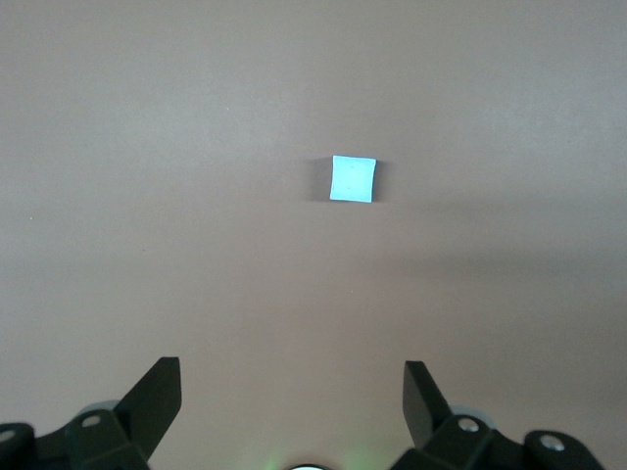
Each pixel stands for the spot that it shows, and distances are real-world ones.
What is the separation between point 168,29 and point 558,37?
568 mm

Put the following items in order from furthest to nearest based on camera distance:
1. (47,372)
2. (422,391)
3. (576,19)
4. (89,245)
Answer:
(47,372) > (89,245) > (576,19) > (422,391)

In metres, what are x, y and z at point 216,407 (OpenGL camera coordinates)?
(-0.180, -0.302, -0.677)

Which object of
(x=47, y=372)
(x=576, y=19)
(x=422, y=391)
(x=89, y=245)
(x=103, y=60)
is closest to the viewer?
(x=422, y=391)

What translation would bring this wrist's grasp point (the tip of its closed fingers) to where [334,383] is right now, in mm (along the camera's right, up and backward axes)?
(41, -186, -489)

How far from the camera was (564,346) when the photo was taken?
615 mm

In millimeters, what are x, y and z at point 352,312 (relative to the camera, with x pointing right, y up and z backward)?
(59, -122, -628)

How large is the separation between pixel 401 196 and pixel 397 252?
8.9 centimetres

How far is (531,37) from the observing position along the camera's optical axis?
53.7 cm

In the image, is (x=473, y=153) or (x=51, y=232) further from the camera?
(x=51, y=232)

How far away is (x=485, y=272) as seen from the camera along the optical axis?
60.2 centimetres

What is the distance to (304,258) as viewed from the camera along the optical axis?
2.024 ft

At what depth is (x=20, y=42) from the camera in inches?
22.87

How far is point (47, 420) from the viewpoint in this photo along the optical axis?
27.66 inches

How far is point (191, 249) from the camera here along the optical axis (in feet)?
2.051

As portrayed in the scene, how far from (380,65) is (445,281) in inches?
13.67

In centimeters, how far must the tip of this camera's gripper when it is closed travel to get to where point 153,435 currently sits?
5.8

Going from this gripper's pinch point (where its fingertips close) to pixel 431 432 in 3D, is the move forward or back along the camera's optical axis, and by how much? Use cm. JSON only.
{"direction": "back", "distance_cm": 4.8}

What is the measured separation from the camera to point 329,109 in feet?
1.878

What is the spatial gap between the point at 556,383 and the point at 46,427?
91.6cm

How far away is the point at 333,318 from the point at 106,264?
395 millimetres

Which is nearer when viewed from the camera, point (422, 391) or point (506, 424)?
point (422, 391)

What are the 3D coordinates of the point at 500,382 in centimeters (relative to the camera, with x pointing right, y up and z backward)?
(30.8, -24.1, -63.3)

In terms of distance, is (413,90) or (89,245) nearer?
(413,90)

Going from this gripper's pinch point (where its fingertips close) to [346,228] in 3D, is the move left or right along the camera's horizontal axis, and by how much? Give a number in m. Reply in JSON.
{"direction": "right", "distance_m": 0.057}

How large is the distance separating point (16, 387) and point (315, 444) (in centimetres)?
56.0

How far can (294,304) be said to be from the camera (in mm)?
631
